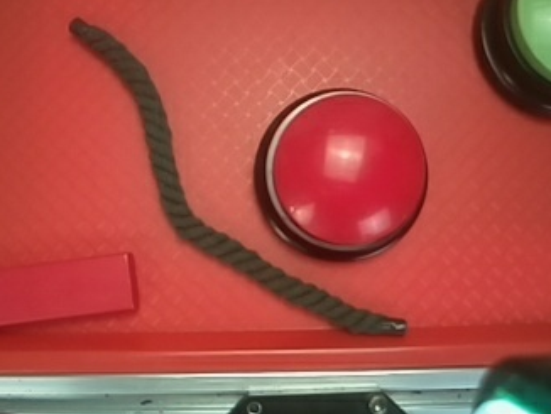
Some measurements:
Determine whether the point at (548, 166) is positioned at a distance of less than 400 mm from the camera.
A. Yes
B. No
A.
Give me the range from the camera to the point at (469, 234).
A. 615 mm
B. 295 mm
B.
Guess how far the point at (186, 215) is from the lens.
A. 152 mm
B. 288 mm
C. 544 mm
D. 1028 mm
B.
How much distance separates the camera from the point at (534, 181)?
A. 619 mm
B. 300 mm
B.
